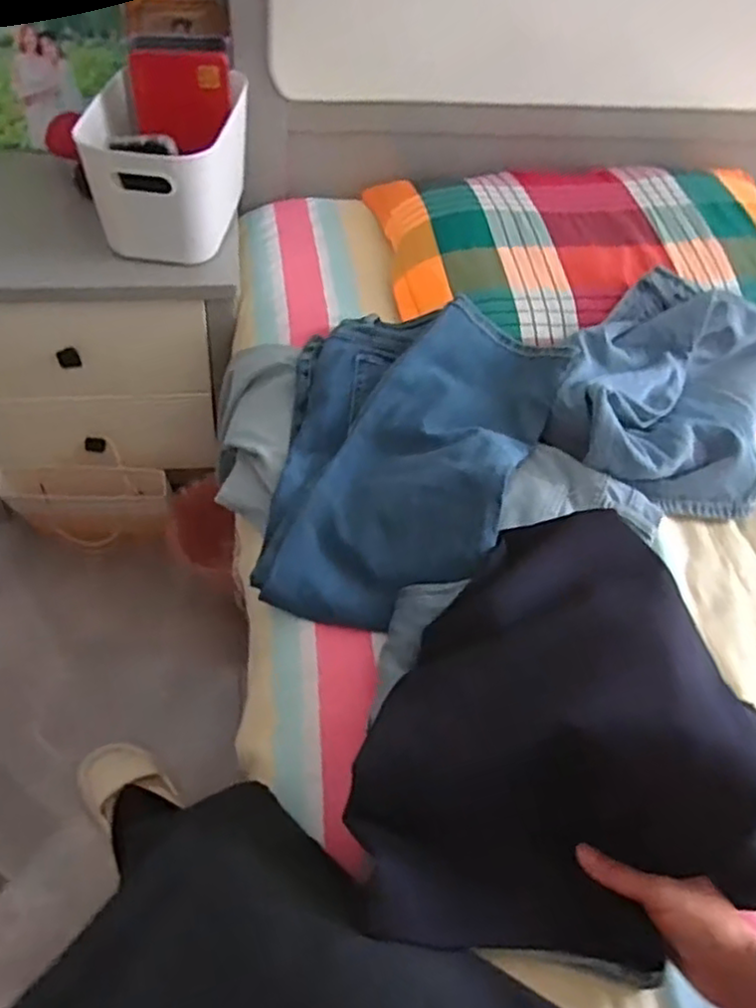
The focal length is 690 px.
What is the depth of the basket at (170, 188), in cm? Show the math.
Edges: (122, 70), (123, 258)
True size ≈ 24.0 cm
Size in the image = sqrt((123 - 122)^2 + (258 - 70)^2) = 188 px
Distance from the camera = focal length * true size / size in the image = 690 * 24.0 / 188 = 88.1 cm
